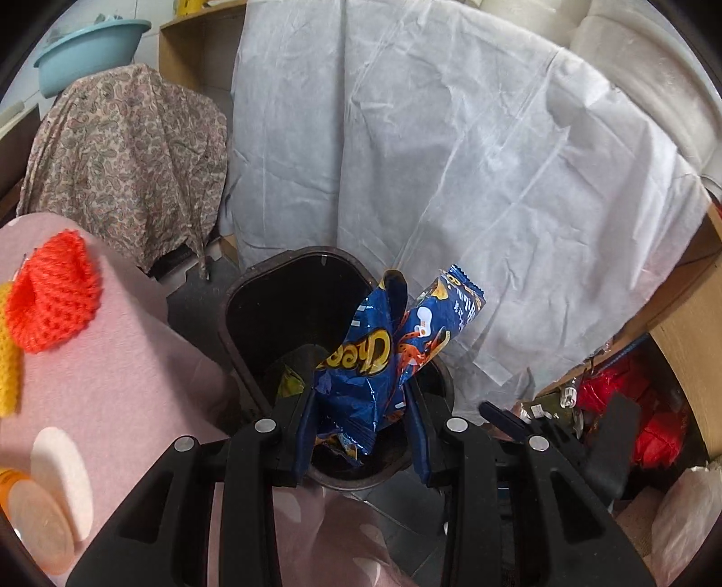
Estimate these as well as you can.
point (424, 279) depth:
33.9 cm
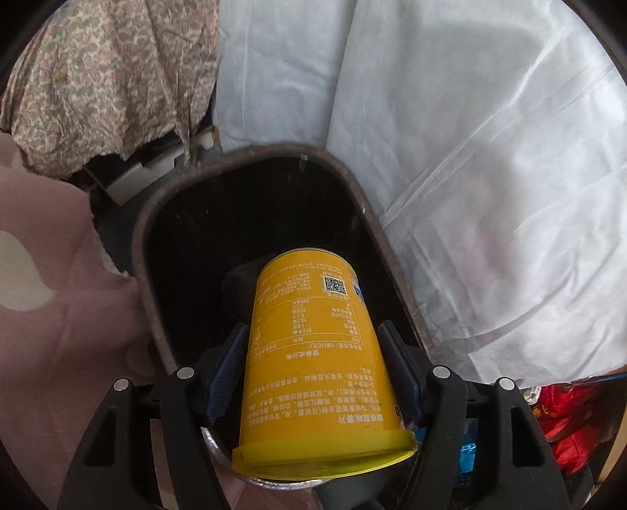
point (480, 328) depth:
17.4 cm
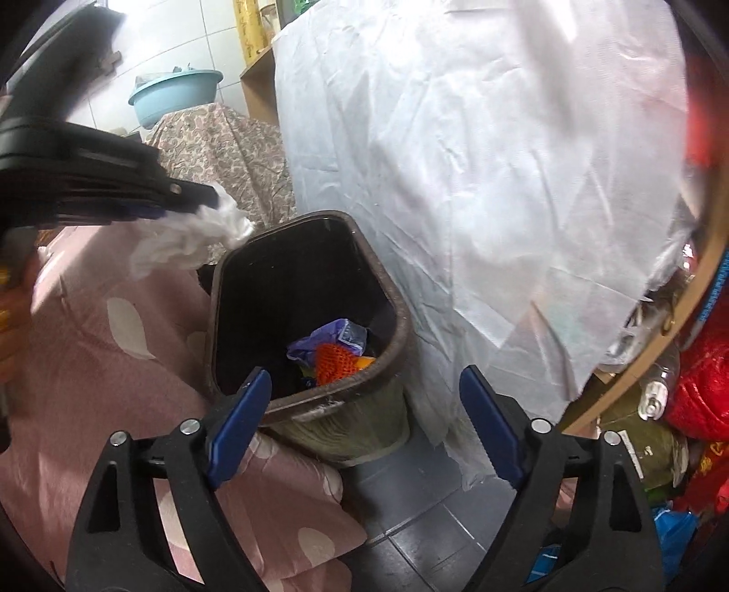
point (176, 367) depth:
23.9 cm
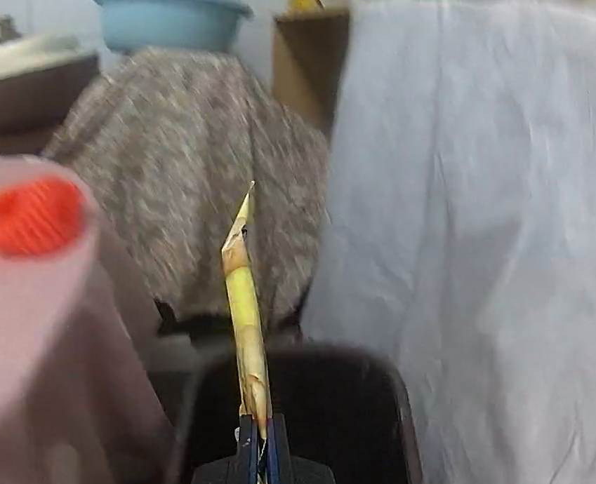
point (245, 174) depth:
85.2 cm
